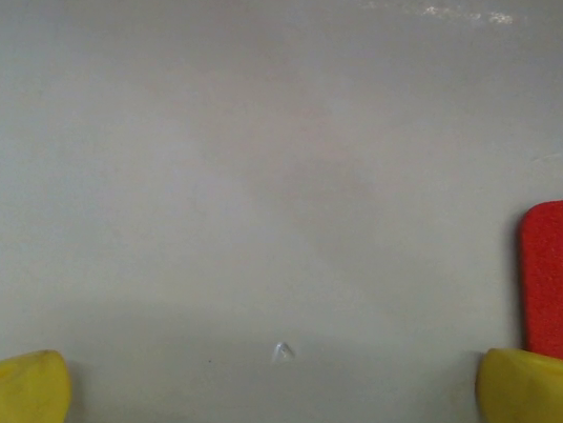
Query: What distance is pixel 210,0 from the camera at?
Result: It's about 9.9 cm away.
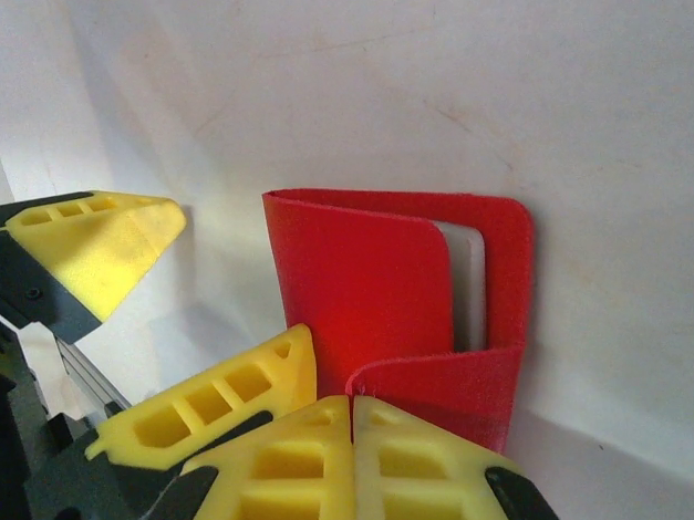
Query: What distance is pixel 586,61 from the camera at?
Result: It's about 7.6 cm away.
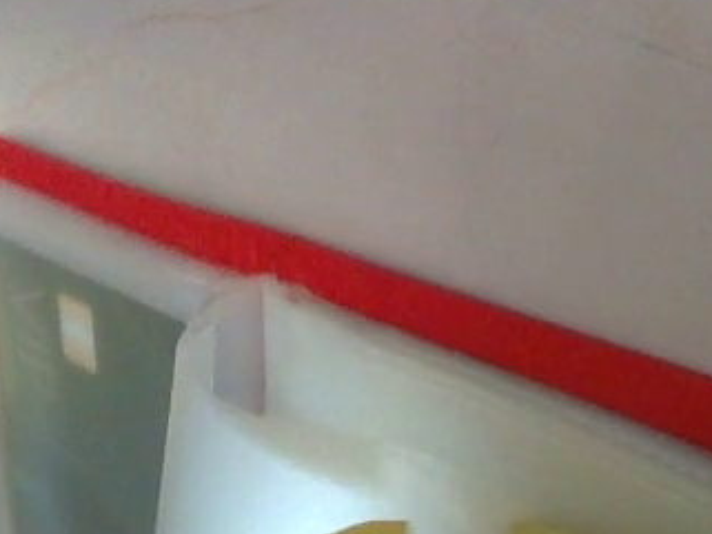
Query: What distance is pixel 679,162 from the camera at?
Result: It's about 7.7 cm away.
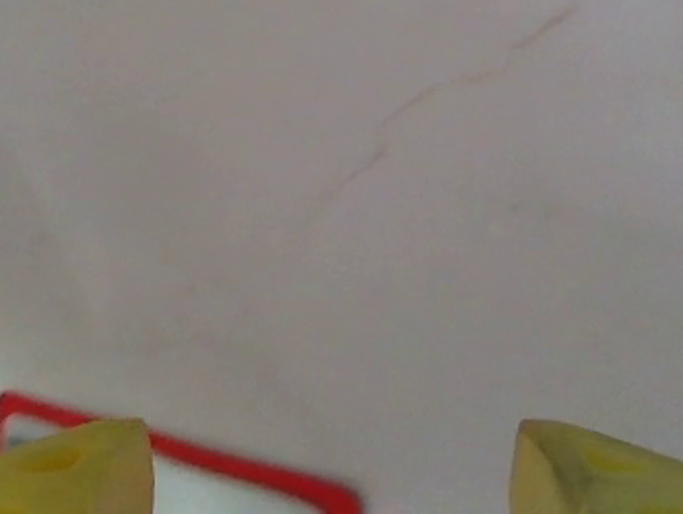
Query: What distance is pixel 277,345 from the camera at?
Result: It's about 26.1 cm away.
